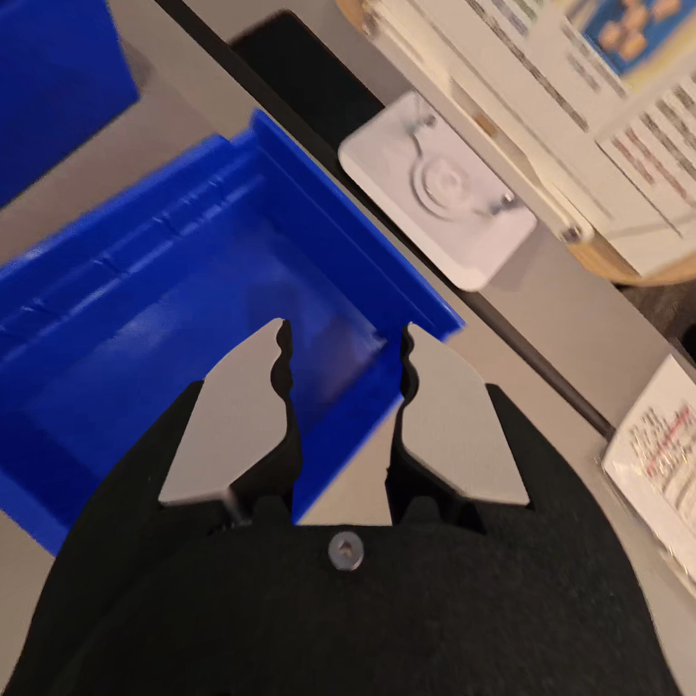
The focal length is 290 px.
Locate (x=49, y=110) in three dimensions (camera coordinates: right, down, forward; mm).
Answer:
(-232, -184, 227)

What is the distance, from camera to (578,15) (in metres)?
0.150

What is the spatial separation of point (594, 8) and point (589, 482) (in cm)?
40.5

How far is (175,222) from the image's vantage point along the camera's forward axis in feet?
0.698

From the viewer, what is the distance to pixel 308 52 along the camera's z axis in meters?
0.337

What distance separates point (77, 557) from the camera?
50 millimetres

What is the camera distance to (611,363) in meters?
0.367

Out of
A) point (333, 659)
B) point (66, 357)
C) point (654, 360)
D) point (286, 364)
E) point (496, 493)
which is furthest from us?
point (654, 360)

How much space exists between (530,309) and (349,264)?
24.1 centimetres

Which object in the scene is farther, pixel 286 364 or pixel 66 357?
pixel 66 357

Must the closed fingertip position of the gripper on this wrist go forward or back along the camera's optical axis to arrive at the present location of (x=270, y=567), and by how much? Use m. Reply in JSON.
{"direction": "back", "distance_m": 0.096}

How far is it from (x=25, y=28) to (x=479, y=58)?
0.287 meters

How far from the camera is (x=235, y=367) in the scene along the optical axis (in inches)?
3.77

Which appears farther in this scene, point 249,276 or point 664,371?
point 664,371

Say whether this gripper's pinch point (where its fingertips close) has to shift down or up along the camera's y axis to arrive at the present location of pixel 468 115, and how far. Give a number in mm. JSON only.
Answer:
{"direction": "up", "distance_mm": 146}

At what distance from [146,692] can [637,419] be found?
50.5 centimetres

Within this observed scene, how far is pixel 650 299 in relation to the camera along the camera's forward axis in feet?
4.545

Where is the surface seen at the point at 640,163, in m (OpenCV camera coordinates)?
(0.171, -0.107, 0.170)

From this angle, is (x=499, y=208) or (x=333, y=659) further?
(x=499, y=208)

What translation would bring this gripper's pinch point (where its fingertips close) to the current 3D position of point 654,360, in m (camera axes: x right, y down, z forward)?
(0.403, 0.027, 0.241)

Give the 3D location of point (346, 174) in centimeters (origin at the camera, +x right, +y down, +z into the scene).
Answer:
(-0.2, -19.4, 32.5)

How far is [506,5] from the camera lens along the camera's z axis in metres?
0.161

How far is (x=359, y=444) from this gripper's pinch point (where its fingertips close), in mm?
84

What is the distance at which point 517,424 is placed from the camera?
0.256ft

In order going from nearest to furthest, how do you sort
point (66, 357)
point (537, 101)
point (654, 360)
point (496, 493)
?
point (496, 493)
point (537, 101)
point (66, 357)
point (654, 360)

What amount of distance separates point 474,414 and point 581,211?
7.90 inches

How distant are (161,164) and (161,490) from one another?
33.4 cm
